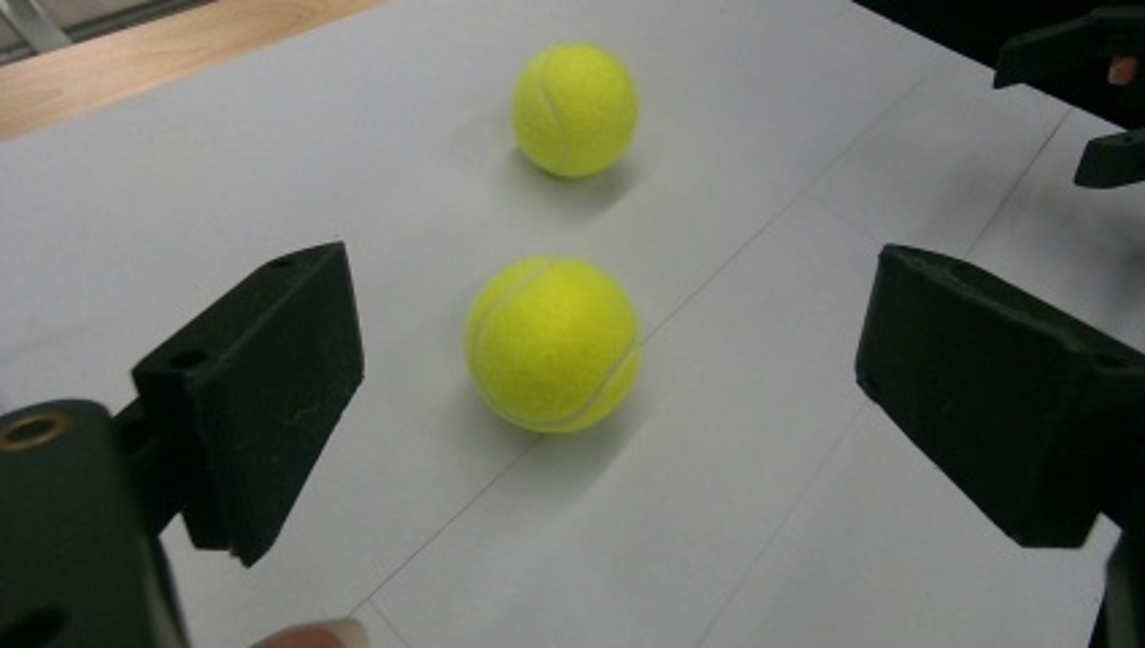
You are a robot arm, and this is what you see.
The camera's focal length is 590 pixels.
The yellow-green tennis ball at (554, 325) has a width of 2.4in.
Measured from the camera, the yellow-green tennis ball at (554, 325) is 7.7in away.
